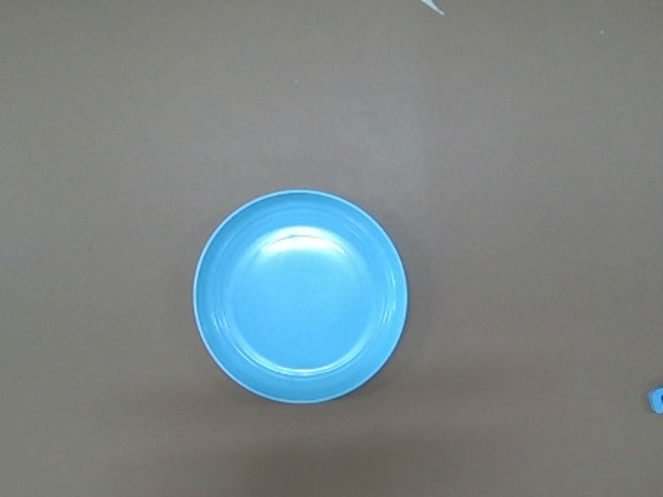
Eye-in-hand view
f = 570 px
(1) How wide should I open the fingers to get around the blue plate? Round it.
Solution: About 20 cm
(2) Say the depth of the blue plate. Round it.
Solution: About 54 cm
